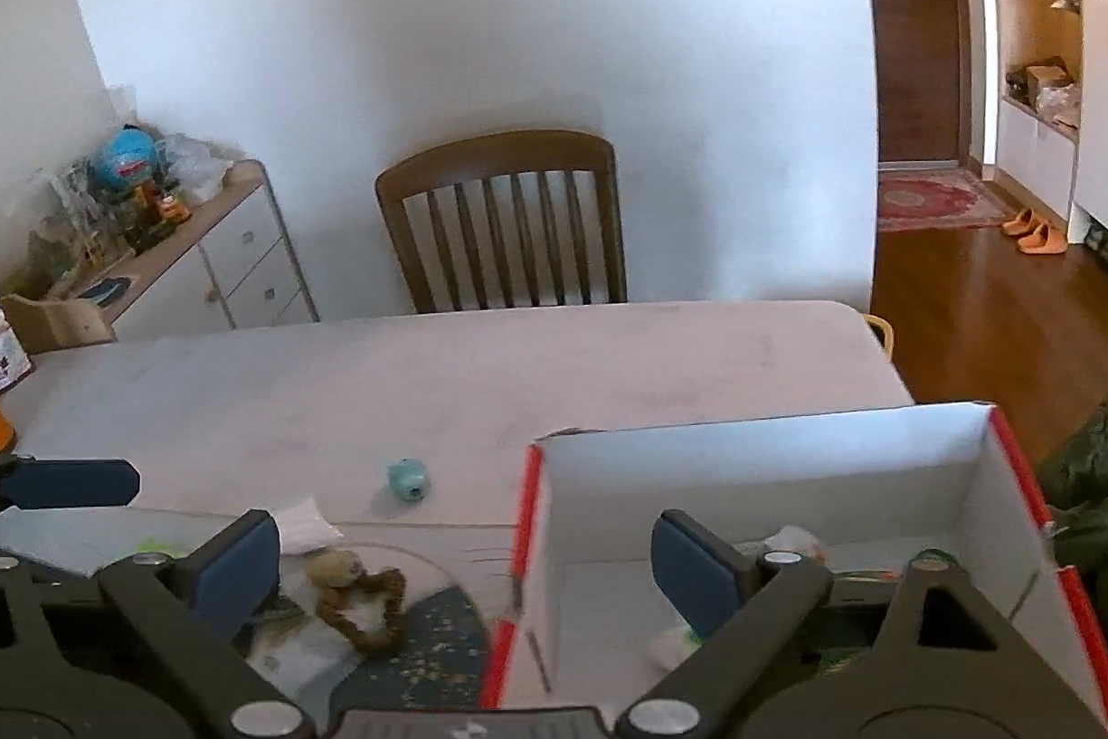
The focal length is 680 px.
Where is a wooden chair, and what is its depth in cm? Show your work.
Location: (505, 226)
Edge pixels: (385, 226), (619, 214)
Size in the image = sqrt((619 - 385)^2 + (226 - 214)^2) = 234 px
Actual size: about 43.8 cm
Depth = focal length * actual size / size in the image = 680 * 43.8 / 234 = 127.3 cm
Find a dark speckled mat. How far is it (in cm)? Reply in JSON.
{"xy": [419, 659], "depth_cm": 39.3}
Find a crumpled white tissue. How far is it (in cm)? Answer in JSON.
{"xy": [306, 525], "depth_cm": 48.9}
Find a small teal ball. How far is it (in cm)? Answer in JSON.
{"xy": [406, 478], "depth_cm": 50.9}
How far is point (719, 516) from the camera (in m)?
0.38
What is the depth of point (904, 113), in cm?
235.9
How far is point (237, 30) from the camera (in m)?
1.23
